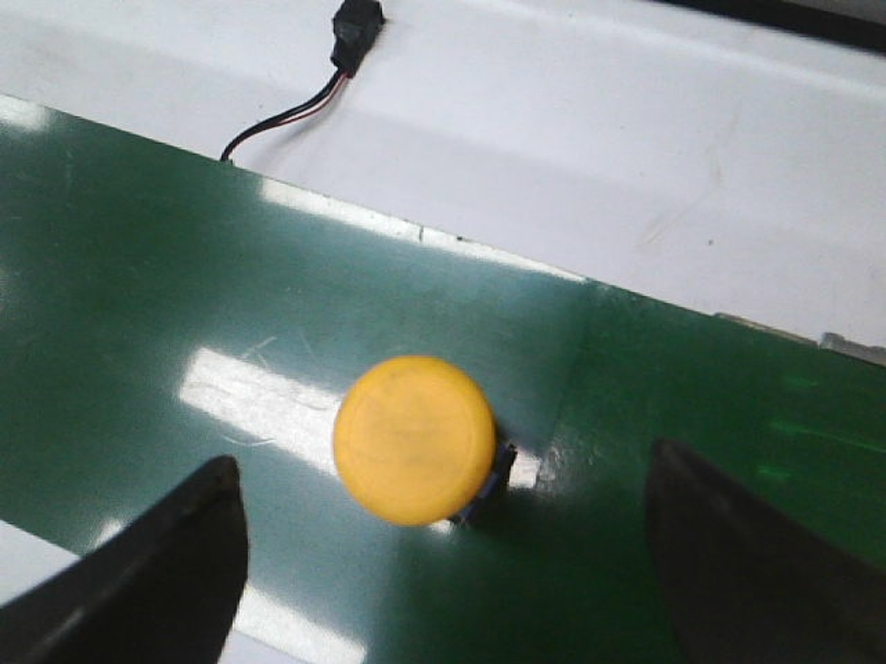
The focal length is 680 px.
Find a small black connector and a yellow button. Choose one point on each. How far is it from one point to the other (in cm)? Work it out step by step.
Small black connector: at (357, 26), depth ≈ 34.3 cm
Yellow button: at (413, 439), depth ≈ 15.1 cm
Gap in the image plane ≈ 17.6 cm
Depth gap = 34.3 - 15.1 = 19.2 cm
Distance = sqrt(gap in the image plane^2 + depth gap^2) = sqrt(17.6^2 + 19.2^2) = 26.0 cm
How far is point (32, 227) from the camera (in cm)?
26.5
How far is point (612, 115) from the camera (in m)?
0.327
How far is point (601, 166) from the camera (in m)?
0.320
